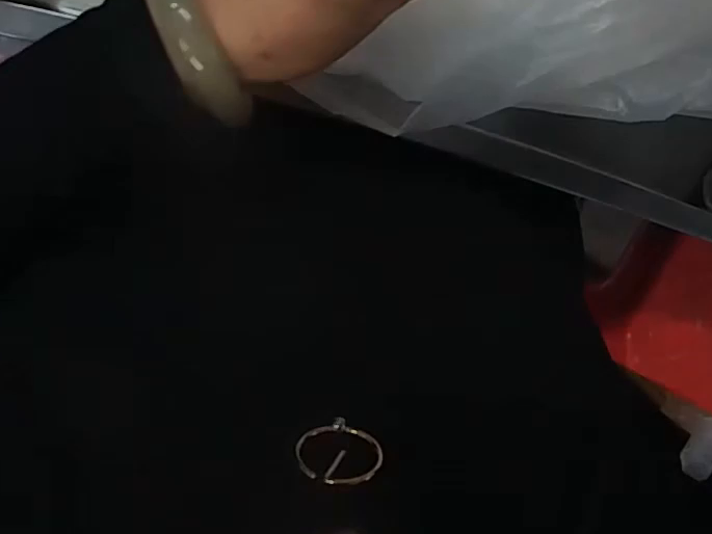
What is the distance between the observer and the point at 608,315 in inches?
26.57

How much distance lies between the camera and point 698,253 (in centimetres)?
64.7

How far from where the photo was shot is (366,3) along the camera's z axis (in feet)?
0.674

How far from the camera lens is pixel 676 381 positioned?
0.696 meters

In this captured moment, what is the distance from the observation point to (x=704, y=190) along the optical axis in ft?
1.402

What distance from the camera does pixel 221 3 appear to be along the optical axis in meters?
0.197

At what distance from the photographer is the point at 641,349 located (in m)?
0.683

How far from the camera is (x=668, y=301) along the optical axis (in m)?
0.664
